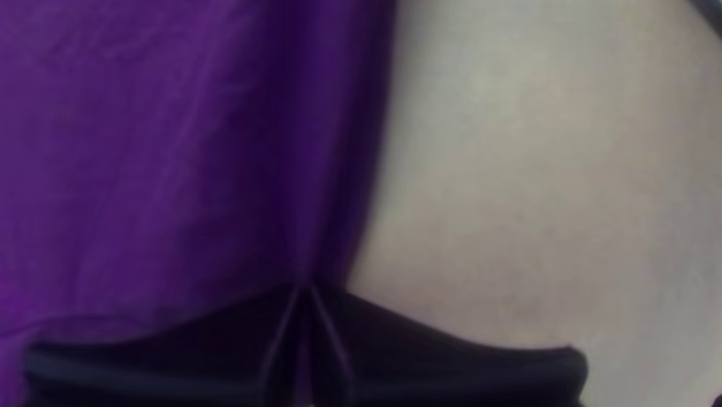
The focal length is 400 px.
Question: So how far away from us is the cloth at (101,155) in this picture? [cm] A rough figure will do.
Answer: Approximately 12 centimeters

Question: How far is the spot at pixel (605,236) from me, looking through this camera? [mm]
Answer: Approximately 109 millimeters

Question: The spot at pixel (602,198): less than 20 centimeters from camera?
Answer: Yes

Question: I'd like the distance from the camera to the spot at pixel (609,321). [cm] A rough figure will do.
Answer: Approximately 11 centimeters

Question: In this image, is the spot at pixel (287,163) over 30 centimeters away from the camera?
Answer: No

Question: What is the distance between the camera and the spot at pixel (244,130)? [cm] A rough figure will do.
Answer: Approximately 11 centimeters

